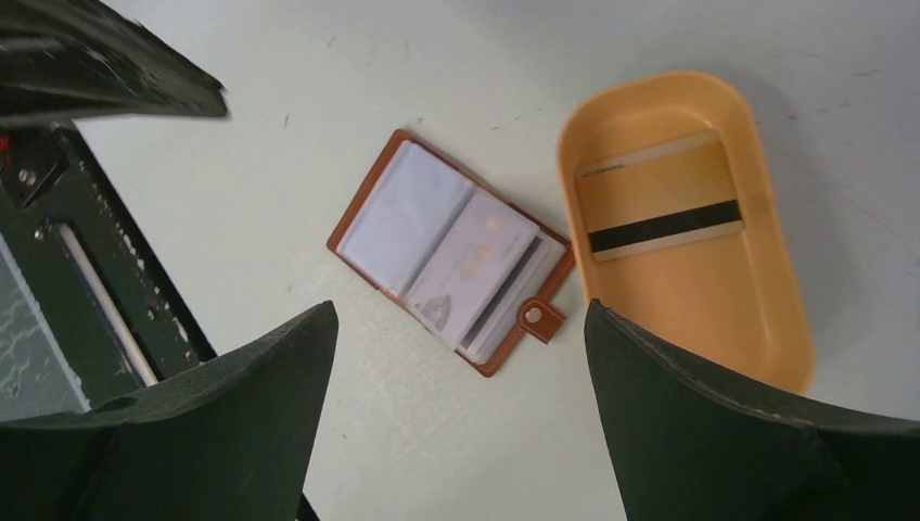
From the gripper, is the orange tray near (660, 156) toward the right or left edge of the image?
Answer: right
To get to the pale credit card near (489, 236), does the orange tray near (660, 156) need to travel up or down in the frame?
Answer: down
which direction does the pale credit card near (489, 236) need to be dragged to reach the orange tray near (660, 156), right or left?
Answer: right
